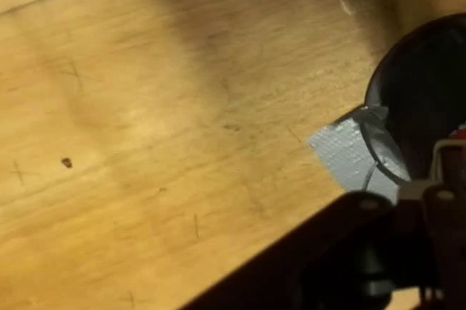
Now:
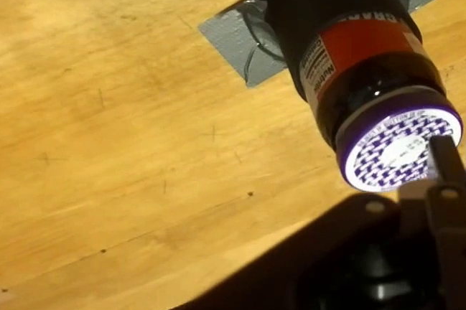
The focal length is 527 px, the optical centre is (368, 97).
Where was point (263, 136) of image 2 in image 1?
hidden
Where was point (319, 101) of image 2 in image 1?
hidden
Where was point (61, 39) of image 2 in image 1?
[159, 153]
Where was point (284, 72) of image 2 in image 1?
hidden
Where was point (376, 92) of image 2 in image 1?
out of view
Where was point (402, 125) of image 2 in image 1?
out of view
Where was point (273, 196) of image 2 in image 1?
out of view
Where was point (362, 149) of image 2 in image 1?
out of view
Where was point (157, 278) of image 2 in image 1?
out of view
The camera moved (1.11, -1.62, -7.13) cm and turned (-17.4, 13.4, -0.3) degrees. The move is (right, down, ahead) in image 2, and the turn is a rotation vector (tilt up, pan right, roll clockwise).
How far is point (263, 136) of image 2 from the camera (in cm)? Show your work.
Match in image 1: hidden, so can't triangulate
Depth by eye: about 42.9 cm
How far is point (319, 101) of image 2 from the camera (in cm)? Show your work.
Match in image 1: hidden, so can't triangulate
Depth by eye: about 26.4 cm
